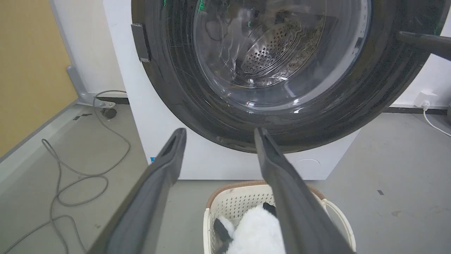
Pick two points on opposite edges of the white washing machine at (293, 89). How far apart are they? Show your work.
Physical span ≈ 58.0 cm
Edges: (126, 89), (404, 89)
Span in pixels = 404 − 126 = 278 px
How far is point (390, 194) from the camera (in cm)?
60.1
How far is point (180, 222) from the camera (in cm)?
50.2
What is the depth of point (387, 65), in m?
0.333
